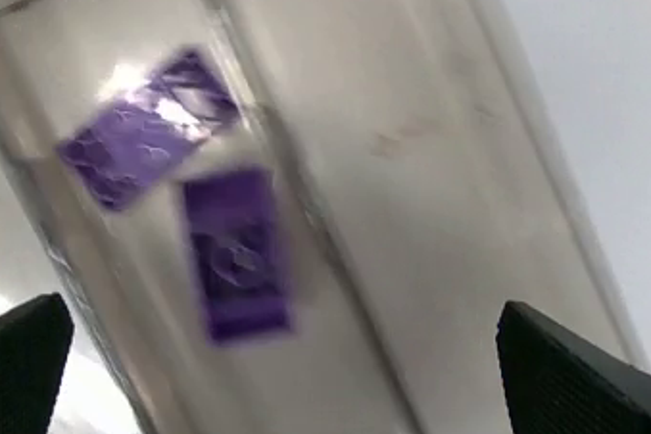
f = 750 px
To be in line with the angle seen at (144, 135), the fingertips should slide 55 millimetres to the left.
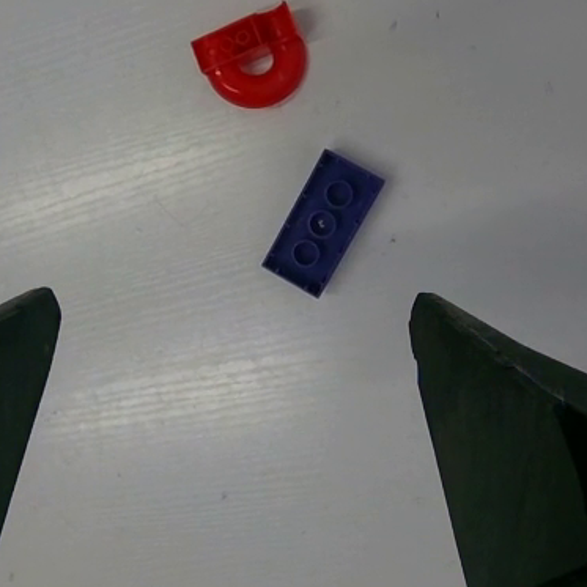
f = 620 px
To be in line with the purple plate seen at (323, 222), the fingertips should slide 38 millimetres to the right.
